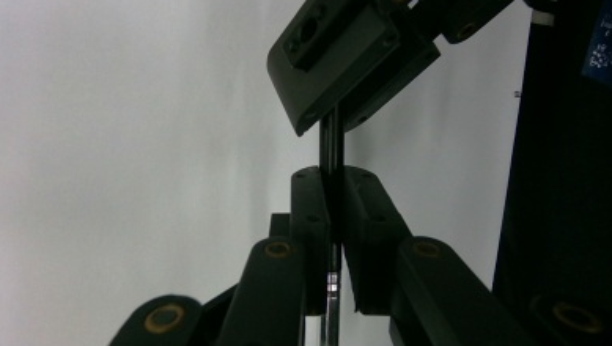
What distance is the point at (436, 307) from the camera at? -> 2.0 inches.
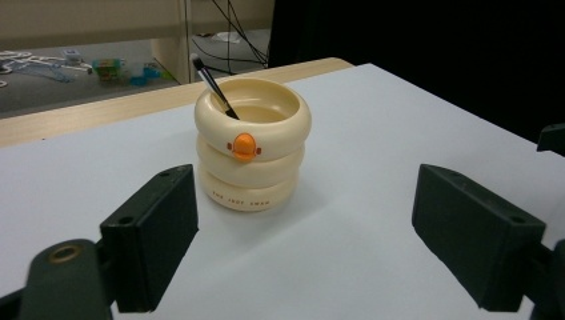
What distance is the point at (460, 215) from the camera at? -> 3.2 inches.
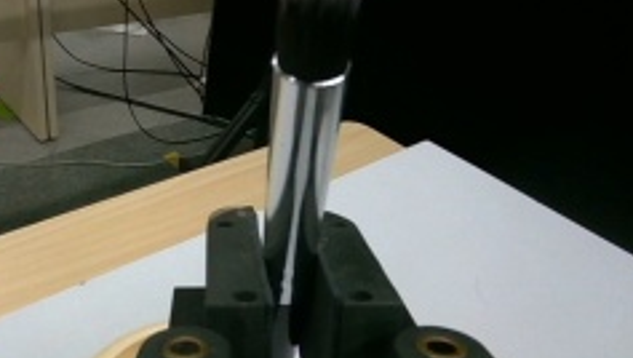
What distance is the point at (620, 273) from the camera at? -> 19.5 inches.
